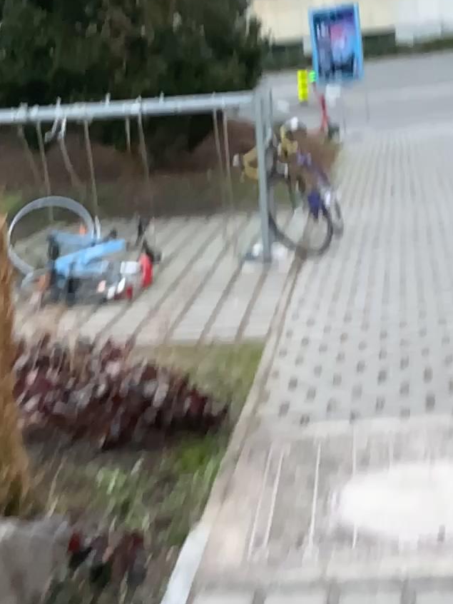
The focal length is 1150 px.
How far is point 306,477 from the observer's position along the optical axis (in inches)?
155

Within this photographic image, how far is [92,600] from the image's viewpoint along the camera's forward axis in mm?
2919

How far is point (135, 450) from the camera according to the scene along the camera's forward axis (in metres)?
4.17

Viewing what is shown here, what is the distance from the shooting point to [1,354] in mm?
3491

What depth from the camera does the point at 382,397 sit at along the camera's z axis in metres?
4.73

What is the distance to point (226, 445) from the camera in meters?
4.29
